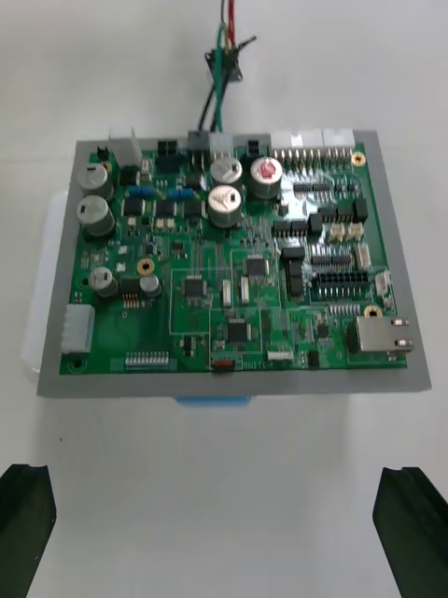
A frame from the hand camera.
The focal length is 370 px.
The surface at (x=355, y=450): more than 20 cm from the lens or not? True or false?
true
What's the depth to the surface at (x=55, y=328)? A rough figure will do.
around 19 cm
I want to know how far the surface at (x=431, y=205) is from the camera. A rough figure will do.
around 37 cm
Based on this photo, what's the distance between the surface at (x=113, y=1) and the surface at (x=27, y=486)? A rough figure will do.
around 66 cm
Which one is deeper in the image, the surface at (x=113, y=1) or the surface at (x=321, y=223)?
the surface at (x=113, y=1)
